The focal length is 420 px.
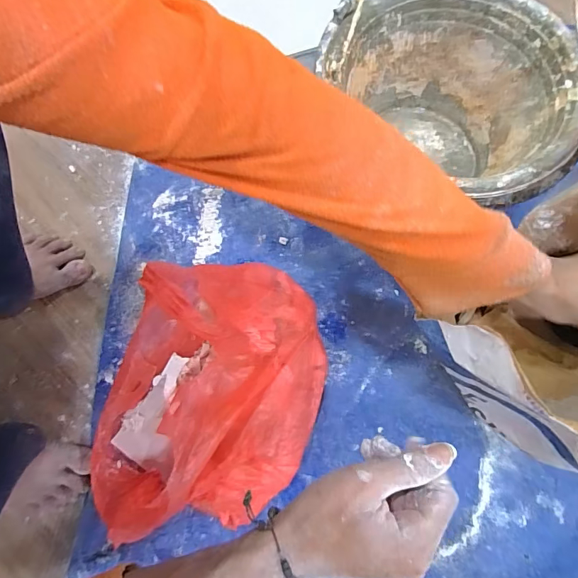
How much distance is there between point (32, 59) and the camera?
16.5 centimetres

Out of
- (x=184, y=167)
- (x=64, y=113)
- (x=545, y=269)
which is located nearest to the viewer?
(x=64, y=113)

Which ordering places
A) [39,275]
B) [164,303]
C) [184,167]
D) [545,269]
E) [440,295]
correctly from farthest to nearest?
1. [39,275]
2. [164,303]
3. [440,295]
4. [545,269]
5. [184,167]

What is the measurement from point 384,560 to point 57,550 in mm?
461

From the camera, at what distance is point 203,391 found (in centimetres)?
48.7

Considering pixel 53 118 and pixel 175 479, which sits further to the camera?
pixel 175 479

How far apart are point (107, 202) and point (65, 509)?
1.384 feet

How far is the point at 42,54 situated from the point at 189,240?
447mm

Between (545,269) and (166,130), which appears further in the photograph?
(545,269)

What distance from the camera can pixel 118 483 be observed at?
0.492m

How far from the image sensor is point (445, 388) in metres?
0.577

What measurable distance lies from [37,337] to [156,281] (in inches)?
11.84

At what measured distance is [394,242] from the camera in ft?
0.936

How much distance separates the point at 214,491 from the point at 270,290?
0.826ft

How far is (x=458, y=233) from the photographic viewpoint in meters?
0.277

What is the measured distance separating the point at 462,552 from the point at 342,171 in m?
0.532

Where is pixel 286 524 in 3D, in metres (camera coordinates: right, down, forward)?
(-0.001, 0.156, 0.278)

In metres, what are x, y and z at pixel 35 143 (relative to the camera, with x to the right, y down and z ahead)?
(-0.383, -0.220, 0.630)

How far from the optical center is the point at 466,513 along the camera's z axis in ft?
1.778

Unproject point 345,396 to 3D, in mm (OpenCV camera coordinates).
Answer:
(76, 145, 571)

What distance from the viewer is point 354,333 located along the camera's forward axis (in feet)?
1.918

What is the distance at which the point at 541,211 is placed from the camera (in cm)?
36.9

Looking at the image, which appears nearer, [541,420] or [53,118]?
[53,118]
